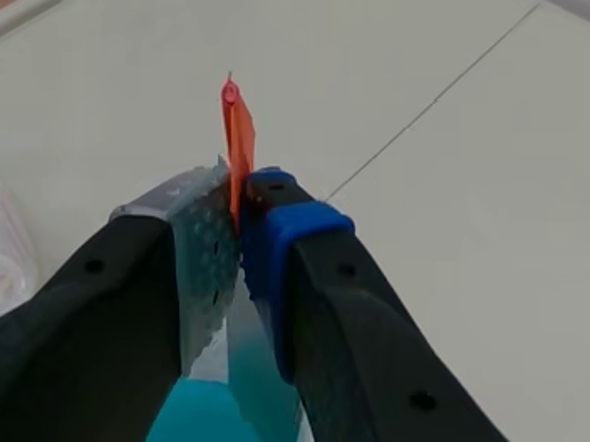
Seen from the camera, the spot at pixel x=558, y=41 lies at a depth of 17.0 in.
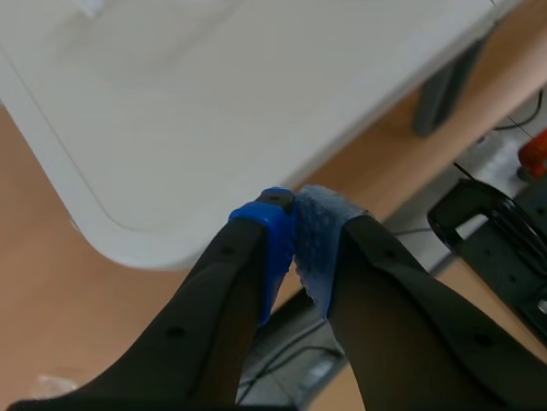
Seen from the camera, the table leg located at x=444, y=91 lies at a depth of 14.2 in.
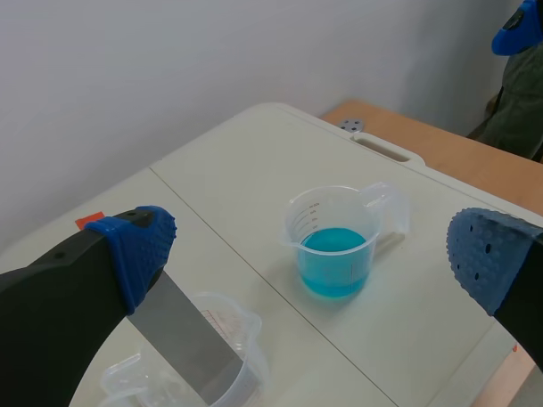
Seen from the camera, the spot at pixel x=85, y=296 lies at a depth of 3.1 in.
